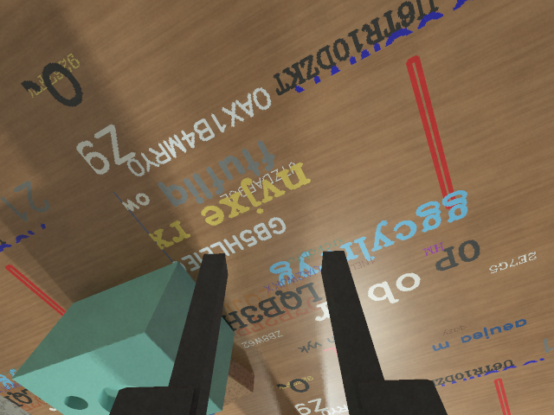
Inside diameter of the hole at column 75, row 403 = 2.0 centimetres
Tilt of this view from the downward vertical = 28 degrees
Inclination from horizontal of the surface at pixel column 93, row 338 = 90 degrees
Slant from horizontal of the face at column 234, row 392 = 0 degrees
